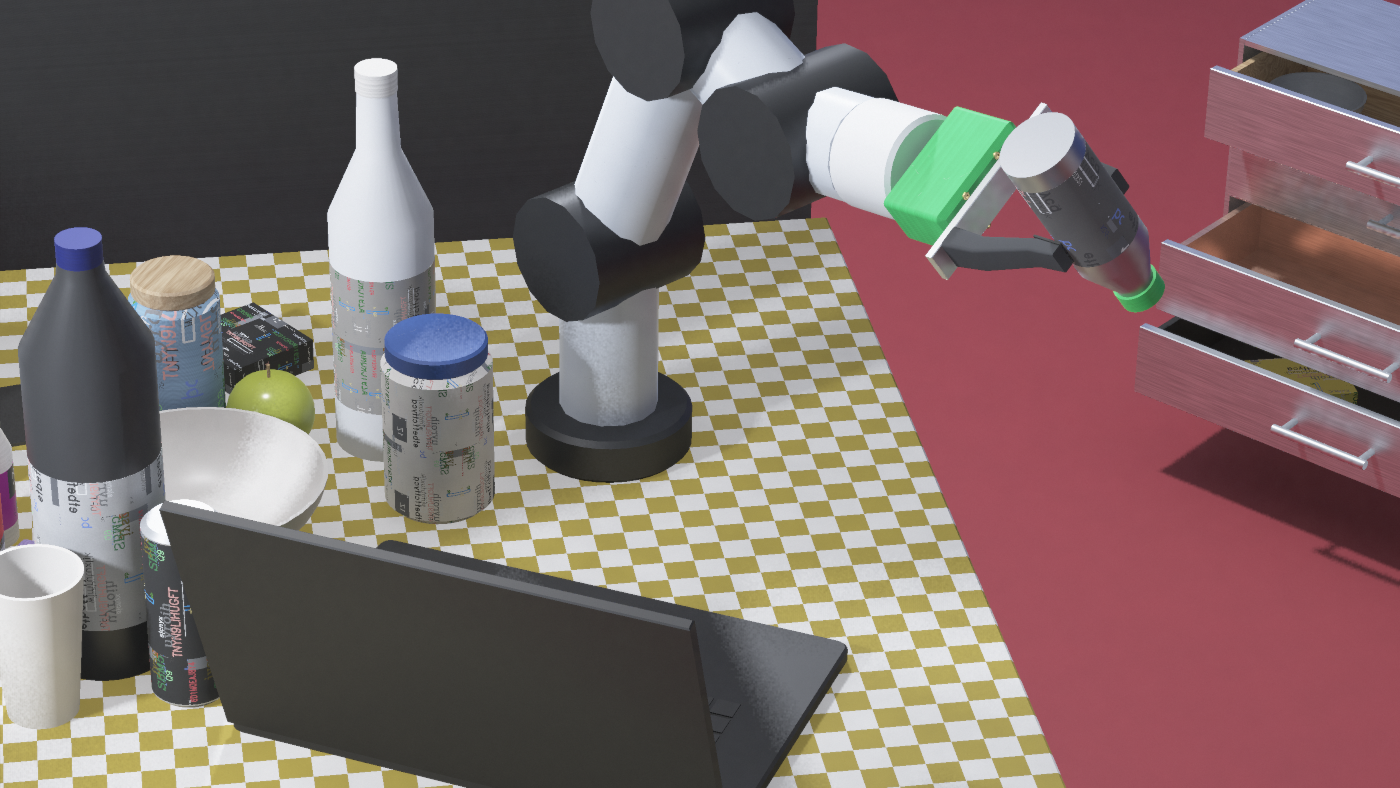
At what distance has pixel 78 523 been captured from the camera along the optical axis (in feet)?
8.038

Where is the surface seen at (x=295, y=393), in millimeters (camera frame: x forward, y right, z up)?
(2741, -295, 0)

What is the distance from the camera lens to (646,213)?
2638 millimetres

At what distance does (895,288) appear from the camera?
483.6 centimetres

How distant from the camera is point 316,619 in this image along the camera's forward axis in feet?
7.644

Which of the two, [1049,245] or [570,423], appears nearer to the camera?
[1049,245]

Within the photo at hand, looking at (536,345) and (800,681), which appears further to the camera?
(536,345)

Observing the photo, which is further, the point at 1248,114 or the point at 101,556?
the point at 1248,114

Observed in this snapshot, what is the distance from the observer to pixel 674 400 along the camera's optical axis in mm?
2774

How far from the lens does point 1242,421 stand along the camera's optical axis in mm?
4314

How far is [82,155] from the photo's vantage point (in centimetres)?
309.4

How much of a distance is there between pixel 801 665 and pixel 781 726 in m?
0.072

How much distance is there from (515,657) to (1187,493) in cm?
223.7

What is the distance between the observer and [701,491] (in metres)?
2.731

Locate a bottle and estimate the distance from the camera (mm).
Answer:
(1082, 208), 2284 mm

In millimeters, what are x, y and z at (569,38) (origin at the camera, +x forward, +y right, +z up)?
(3114, -108, 294)

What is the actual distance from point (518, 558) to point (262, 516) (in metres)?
0.190

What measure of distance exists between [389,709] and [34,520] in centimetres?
28.7
